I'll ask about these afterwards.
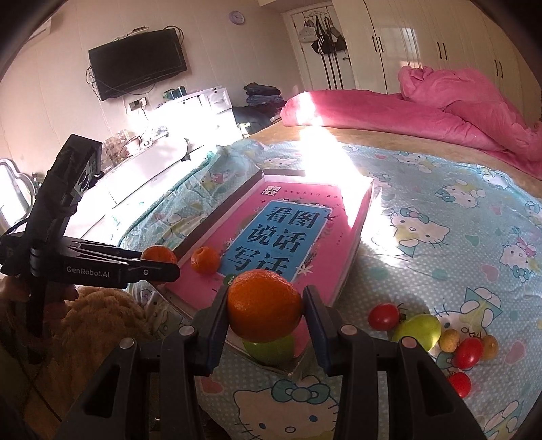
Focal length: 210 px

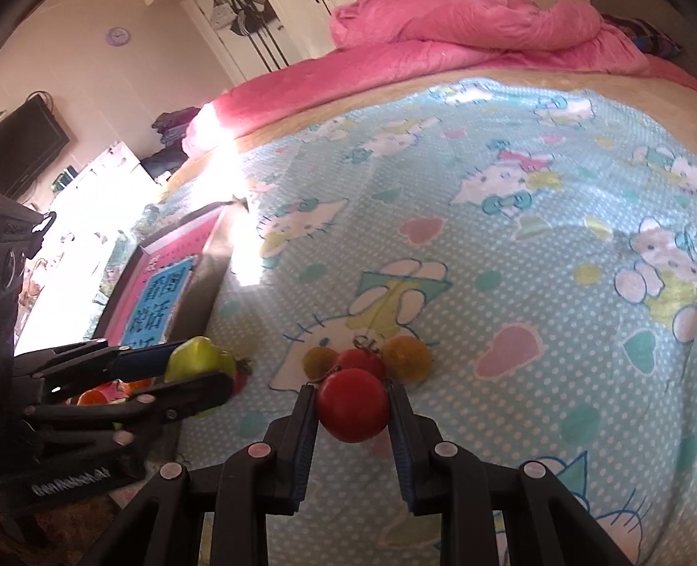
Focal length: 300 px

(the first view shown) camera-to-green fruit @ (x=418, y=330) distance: 129 millimetres
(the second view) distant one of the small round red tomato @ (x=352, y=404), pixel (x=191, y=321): pixel (x=191, y=321)
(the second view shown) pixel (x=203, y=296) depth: 255 millimetres
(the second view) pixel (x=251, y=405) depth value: 180 millimetres
